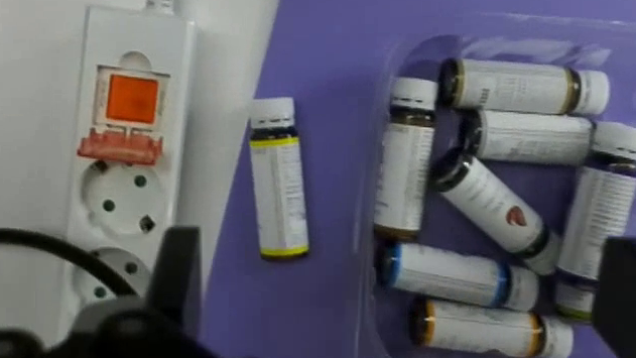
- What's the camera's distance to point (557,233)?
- 0.388 m
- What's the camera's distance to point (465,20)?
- 0.376 m
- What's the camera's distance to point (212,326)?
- 0.378 m
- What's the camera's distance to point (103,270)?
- 0.302 m
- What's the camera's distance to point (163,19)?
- 0.319 m
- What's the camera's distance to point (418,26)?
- 0.373 m
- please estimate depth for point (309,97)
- 0.371 m
